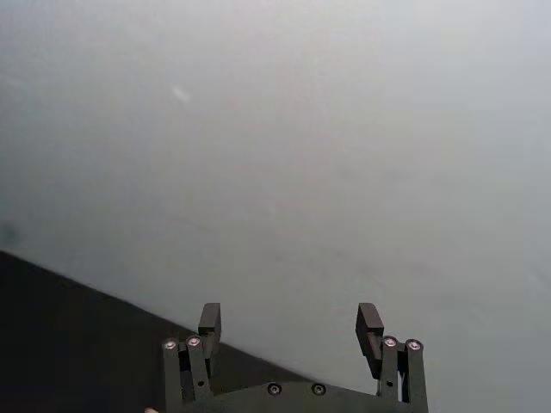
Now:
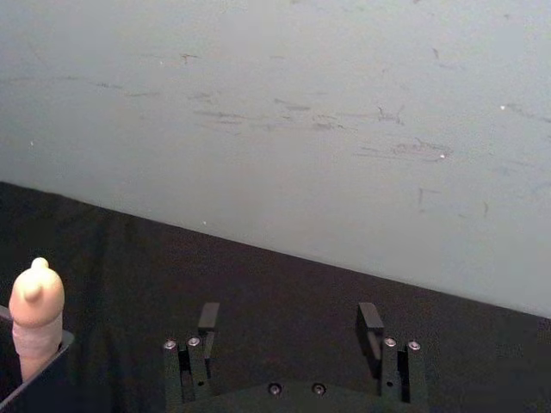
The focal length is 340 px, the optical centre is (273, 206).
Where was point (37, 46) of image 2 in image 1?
[133, 185]
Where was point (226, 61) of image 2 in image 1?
[281, 210]
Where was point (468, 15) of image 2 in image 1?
[483, 196]
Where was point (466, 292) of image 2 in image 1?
out of view
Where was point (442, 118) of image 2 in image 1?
[468, 274]
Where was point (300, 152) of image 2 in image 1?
[340, 290]
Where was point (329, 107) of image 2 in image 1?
[366, 255]
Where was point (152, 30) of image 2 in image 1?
[224, 182]
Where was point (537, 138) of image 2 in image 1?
out of view
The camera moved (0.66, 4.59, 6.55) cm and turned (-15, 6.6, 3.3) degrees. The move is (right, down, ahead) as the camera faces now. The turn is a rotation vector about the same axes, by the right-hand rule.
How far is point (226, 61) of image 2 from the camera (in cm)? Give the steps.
In image 1: (281, 210)
Lens distortion: small
With the camera's turn undone = (281, 210) rotated by (15, -6.6, -3.3) degrees = (239, 120)
Disparity in y = 120 - 61 = 59 px
Pixels from centre = 120 - 206 = -86 px
Depth = (focal length * move down - pixels from centre * move ahead) / disparity = (340 * 4.59 - (-86) * 6.55) / 59 = (1560.6 - (-563.3)) / 59 = 2123.9 / 59 = 36.0 cm
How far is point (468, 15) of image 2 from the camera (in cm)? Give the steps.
In image 1: (483, 196)
Lens distortion: small
With the camera's turn undone = (483, 196) rotated by (15, -6.6, -3.3) degrees = (437, 97)
Disparity in y = 97 - 15 = 82 px
Pixels from centre = 97 - 206 = -109 px
Depth = (focal length * move down - pixels from centre * move ahead) / disparity = (340 * 4.59 - (-109) * 6.55) / 82 = (1560.6 - (-713.95)) / 82 = 2274.55 / 82 = 27.7 cm
